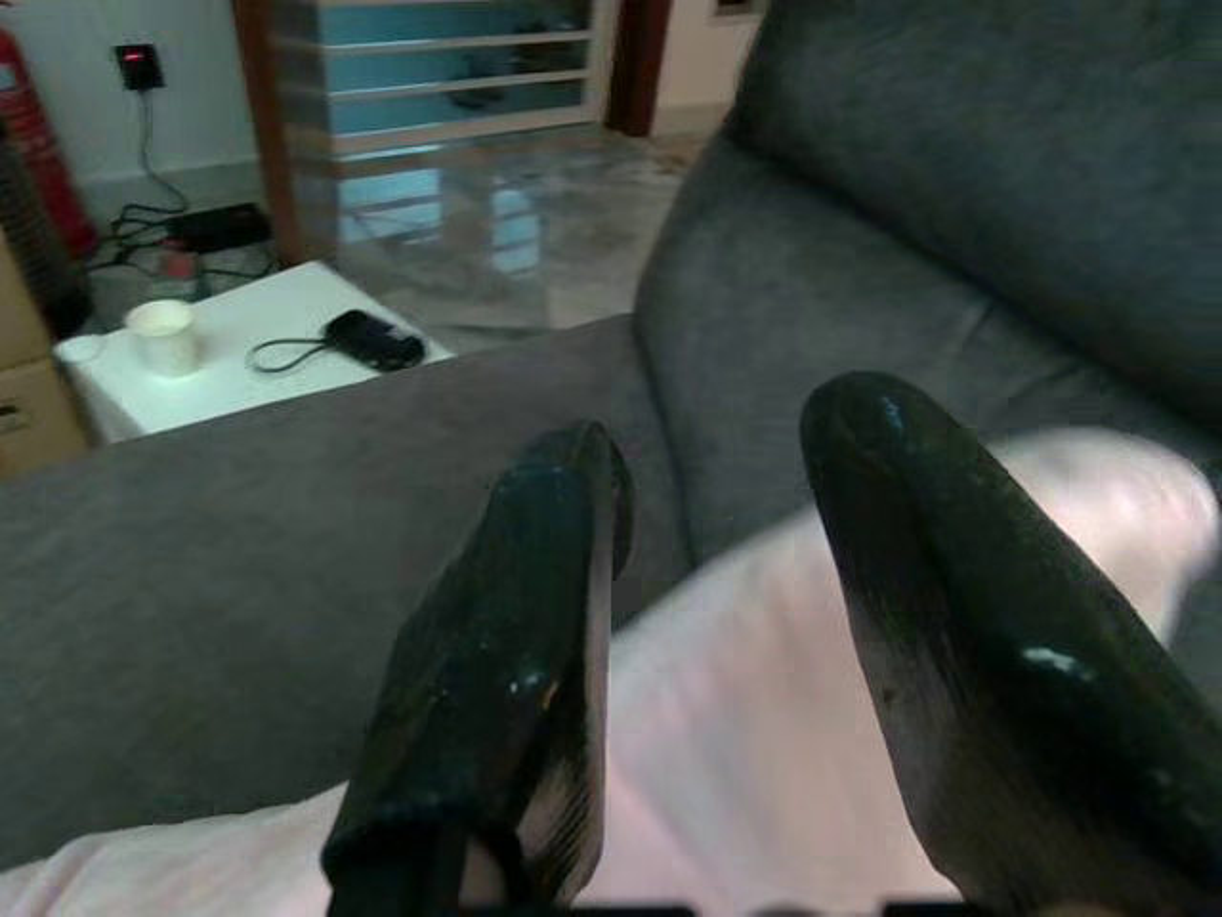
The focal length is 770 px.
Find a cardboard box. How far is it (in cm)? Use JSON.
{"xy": [41, 425], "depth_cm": 108.1}
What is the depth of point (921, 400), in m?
0.09
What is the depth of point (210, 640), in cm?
43.6
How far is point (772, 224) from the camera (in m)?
0.56
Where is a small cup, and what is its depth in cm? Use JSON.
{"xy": [163, 323], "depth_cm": 88.9}
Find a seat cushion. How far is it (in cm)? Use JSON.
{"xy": [214, 581], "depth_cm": 45.2}
